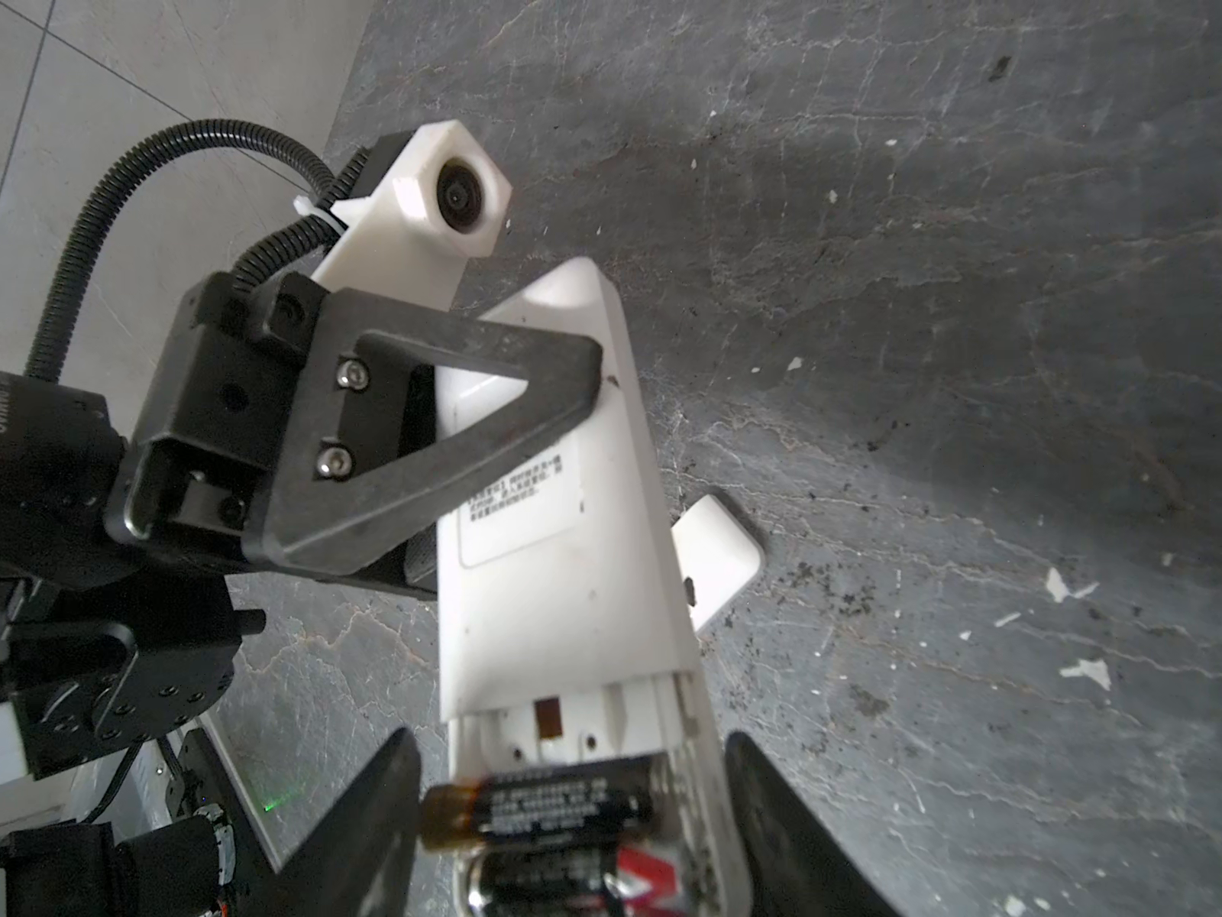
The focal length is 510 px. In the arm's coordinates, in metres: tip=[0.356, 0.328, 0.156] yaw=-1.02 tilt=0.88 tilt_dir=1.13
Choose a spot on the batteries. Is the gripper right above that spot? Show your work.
Batteries: at (553, 814)
Going straight down, the gripper lands at: (567, 753)
Gap right in the picture ≈ 0.004 m
Gap up in the picture ≈ -0.006 m
Picture right, in the arm's axes = (cos(yaw), sin(yaw)) = (cos(-1.02), sin(-1.02)) = (0.523, -0.852)
Picture up, in the arm's axes = (-sin(yaw), cos(yaw)) = (0.852, 0.523)
Move = gap right * picture right + gap up * picture up = 0.004 * (0.523, -0.852) + (-0.006) * (0.852, 0.523) = (-0.003, -0.007) m
New position = tip + move = (0.356, 0.328) + (-0.003, -0.007) = (0.353, 0.321) m
Length of the move = sqrt((-0.003)^2 + (-0.007)^2) = 0.008 m
Lined up (within 0.02 m)? 0.008 < 0.02, so yes
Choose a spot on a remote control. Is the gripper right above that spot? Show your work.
Remote control: at (568, 556)
Going straight down, the gripper lands at: (567, 753)
Gap right in the picture ≈ 0.004 m
Gap up in the picture ≈ 0.033 m
Picture right, in the arm's axes = (cos(yaw), sin(yaw)) = (cos(-1.02), sin(-1.02)) = (0.523, -0.852)
Picture up, in the arm's axes = (-sin(yaw), cos(yaw)) = (0.852, 0.523)
Move = gap right * picture right + gap up * picture up = 0.004 * (0.523, -0.852) + 0.033 * (0.852, 0.523) = (0.030, 0.014) m
New position = tip + move = (0.356, 0.328) + (0.030, 0.014) = (0.386, 0.342) m
Length of the move = sqrt(0.030^2 + 0.014^2) = 0.033 m
Lined up (within 0.02 m)? 0.033 >= 0.02, so no
